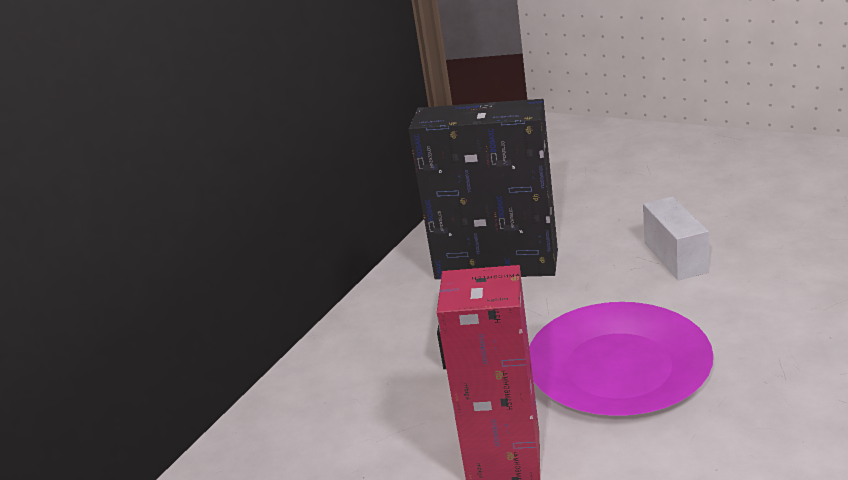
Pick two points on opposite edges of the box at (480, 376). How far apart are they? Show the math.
True span: about 7.6 cm
Opposite edges: (448, 380), (531, 370)
Span in the image = sqrt((531 - 448)^2 + (380 - 370)^2) = 84 px
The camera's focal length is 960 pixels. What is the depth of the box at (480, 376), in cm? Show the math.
Depth = focal length * true span / span in the image = 960 * 7.6 / 84 = 86.9 cm
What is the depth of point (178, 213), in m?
1.297
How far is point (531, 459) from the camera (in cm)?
90.9
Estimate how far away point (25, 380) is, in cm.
112.5
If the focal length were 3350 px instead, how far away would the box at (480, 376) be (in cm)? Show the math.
Depth = focal length * true span / span in the image = 3350 * 7.6 / 84 = 303.1 cm
